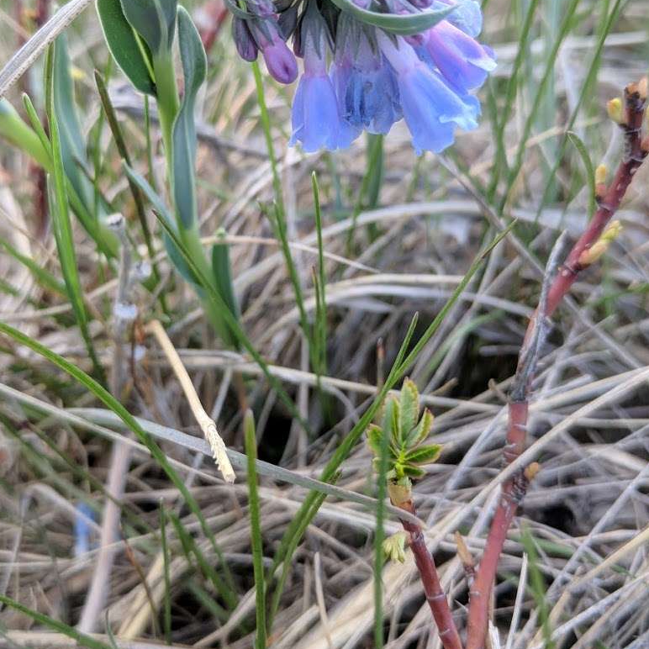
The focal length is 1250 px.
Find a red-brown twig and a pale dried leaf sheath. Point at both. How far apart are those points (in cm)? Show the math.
Red-brown twig: pixel (535, 345), depth ~ 21.0 cm
Pale dried leaf sheath: pixel (194, 402), depth ~ 21.9 cm
Offset in the image plane ~ 5.9 cm
Depth offset = 21.9 - 21.0 = 0.9 cm
Straight-line distance = sqrt(offset in the image plane**2 + depth offset**2) = sqrt(5.9**2 + 0.9**2) = 6.0 cm
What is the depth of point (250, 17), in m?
0.22
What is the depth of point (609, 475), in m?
0.25
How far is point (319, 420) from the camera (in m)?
0.27
